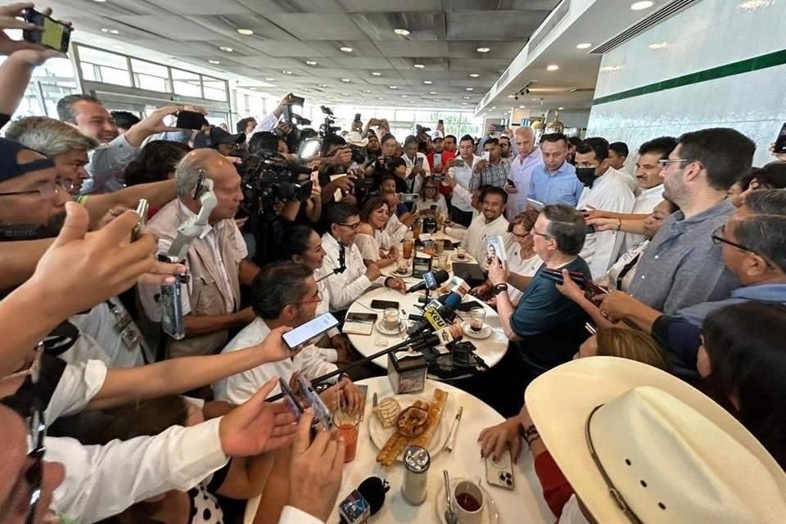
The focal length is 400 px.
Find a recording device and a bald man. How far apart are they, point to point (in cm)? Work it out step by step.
Recording device: pixel (309, 330), depth ~ 99.0 cm
Bald man: pixel (205, 259), depth ~ 137.6 cm
Difference in the image plane ~ 47.8 cm
Depth difference = 137.6 - 99.0 = 38.6 cm
Straight-line distance = sqrt(difference in the image plane**2 + depth difference**2) = sqrt(47.8**2 + 38.6**2) = 61.4 cm
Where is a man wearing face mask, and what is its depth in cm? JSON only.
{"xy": [603, 199], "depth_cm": 243.2}
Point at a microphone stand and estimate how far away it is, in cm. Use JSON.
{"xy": [410, 341], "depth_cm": 120.0}
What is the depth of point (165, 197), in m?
1.343
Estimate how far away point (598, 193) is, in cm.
247.0
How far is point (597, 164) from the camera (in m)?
2.503
